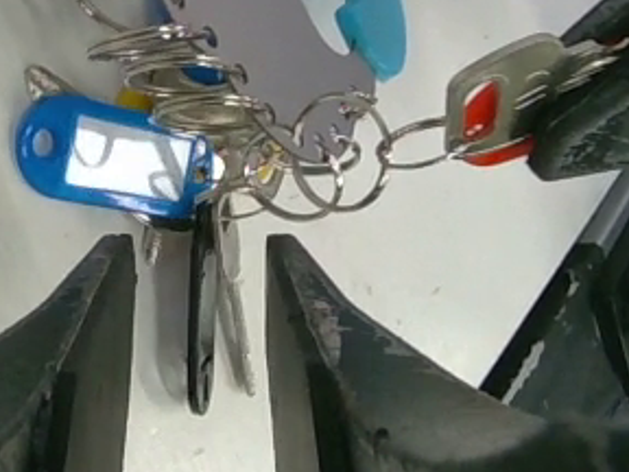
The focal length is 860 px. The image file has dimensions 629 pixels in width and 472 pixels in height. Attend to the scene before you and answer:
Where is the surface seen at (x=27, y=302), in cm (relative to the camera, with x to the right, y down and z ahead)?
(-5.8, 1.4, 16.9)

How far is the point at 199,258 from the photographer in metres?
0.195

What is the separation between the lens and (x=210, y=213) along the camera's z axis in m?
0.197

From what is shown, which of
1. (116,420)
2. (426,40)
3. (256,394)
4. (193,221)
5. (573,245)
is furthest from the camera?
(573,245)

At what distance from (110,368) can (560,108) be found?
0.282ft

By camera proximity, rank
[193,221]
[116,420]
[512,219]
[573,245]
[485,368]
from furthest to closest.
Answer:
[573,245] → [512,219] → [485,368] → [193,221] → [116,420]

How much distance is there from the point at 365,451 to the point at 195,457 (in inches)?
5.92

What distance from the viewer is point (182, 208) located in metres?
0.191

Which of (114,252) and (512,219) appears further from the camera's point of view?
(512,219)

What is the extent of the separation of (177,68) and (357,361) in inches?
3.92

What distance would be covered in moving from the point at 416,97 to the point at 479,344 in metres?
0.093

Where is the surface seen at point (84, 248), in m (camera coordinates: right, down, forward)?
(-0.050, 0.003, 0.181)

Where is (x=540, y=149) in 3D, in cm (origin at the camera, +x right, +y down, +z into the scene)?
(3.8, -1.5, 15.0)

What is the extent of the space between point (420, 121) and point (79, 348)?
21.3 centimetres

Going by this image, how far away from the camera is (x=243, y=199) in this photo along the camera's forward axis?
219 millimetres

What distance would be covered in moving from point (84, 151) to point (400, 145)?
0.138 meters

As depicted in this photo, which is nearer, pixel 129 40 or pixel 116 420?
pixel 116 420

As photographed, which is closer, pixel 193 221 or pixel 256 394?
pixel 193 221

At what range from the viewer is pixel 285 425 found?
11.0 centimetres

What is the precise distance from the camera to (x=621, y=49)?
0.144 m

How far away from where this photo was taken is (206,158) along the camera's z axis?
0.191 meters

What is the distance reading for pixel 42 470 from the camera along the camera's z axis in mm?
66

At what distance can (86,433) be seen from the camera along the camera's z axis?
0.085m
